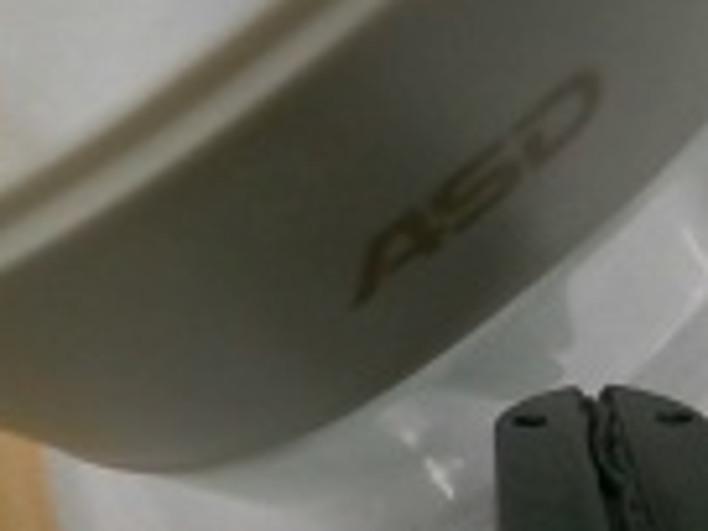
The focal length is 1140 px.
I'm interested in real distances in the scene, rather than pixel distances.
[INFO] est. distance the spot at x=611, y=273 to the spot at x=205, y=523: 6.2 centimeters.
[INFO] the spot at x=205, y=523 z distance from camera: 15.0 centimeters.
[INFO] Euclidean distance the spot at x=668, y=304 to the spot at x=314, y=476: 5.0 centimeters.
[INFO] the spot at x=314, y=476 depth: 14.6 centimeters.
